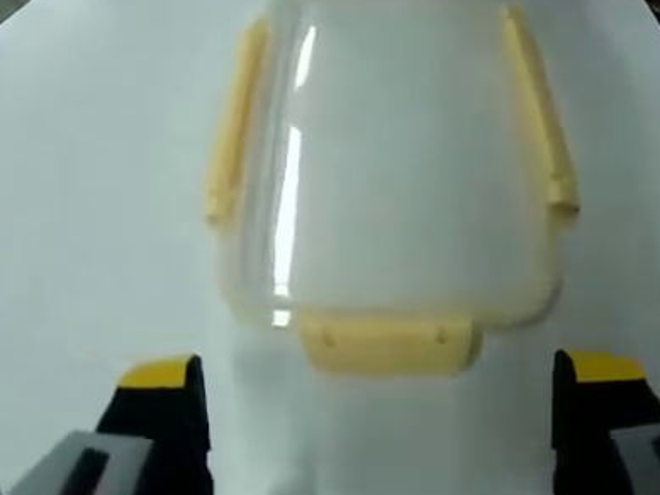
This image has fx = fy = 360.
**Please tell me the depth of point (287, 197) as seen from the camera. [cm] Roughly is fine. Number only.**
16

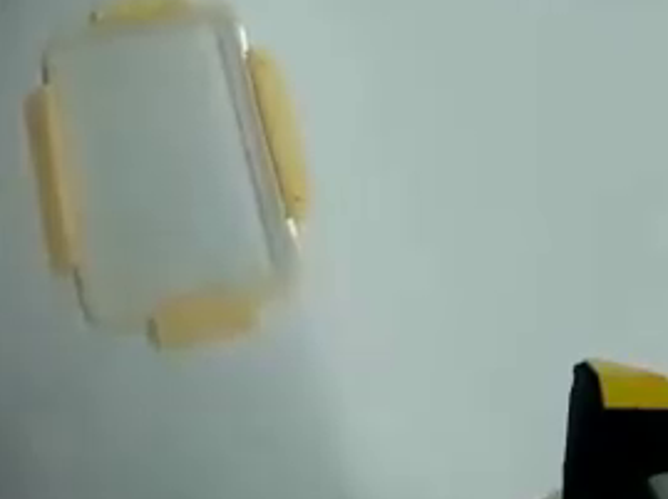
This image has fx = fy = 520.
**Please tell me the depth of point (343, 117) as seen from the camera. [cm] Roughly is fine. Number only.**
36

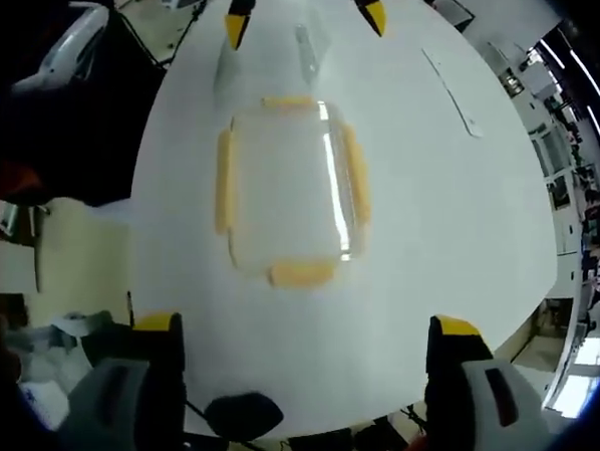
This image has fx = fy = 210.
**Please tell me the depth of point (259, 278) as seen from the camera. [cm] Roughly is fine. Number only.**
21

